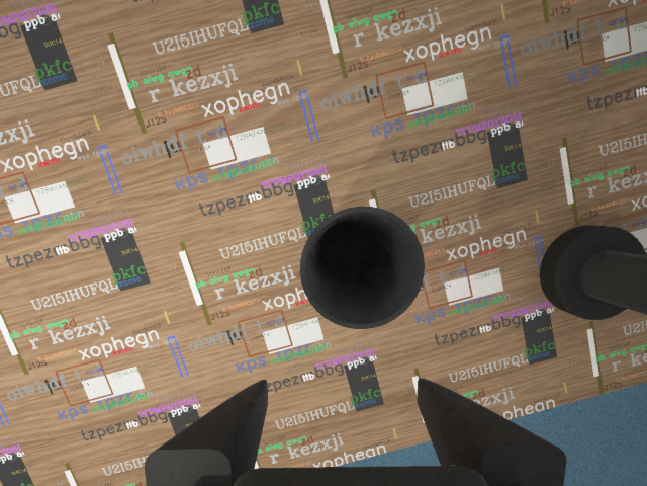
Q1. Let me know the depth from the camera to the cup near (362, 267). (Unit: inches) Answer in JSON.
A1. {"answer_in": 9.5}

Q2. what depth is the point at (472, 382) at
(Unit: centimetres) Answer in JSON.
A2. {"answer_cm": 28.1}

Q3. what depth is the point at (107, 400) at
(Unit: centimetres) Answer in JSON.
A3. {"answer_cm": 27.1}

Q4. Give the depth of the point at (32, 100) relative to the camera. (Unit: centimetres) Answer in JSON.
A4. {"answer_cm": 23.5}

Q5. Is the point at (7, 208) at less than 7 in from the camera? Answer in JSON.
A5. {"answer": false}

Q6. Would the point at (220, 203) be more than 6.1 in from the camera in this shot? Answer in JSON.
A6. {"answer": true}

